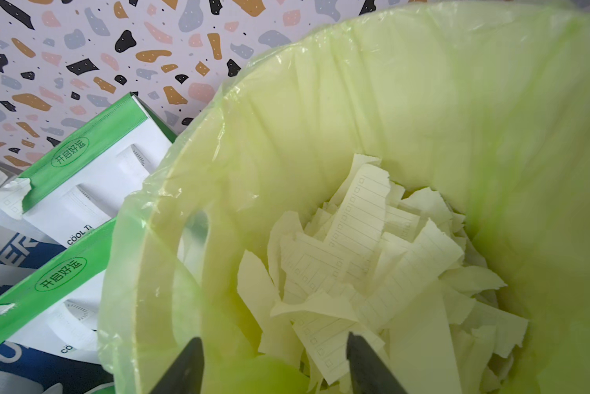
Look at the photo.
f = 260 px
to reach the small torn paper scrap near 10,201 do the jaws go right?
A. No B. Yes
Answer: A
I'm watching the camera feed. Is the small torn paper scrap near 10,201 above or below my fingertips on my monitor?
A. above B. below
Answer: A
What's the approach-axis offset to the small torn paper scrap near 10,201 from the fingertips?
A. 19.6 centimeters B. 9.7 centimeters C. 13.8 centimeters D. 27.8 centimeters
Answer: A
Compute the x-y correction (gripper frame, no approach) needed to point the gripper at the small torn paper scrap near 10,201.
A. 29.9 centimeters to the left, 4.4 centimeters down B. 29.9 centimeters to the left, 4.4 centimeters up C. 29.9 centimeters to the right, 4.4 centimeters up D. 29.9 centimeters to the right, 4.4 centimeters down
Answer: A
